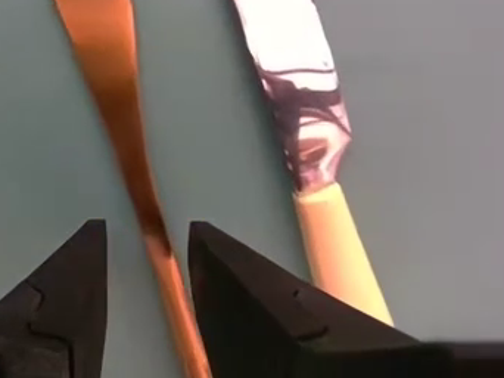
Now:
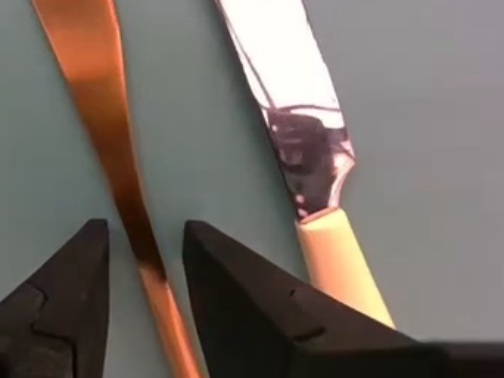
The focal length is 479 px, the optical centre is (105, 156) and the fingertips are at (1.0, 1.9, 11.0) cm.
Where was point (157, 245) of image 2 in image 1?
[164, 222]
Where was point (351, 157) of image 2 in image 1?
[347, 132]
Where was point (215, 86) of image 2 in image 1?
[222, 64]
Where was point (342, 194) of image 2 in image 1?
[339, 168]
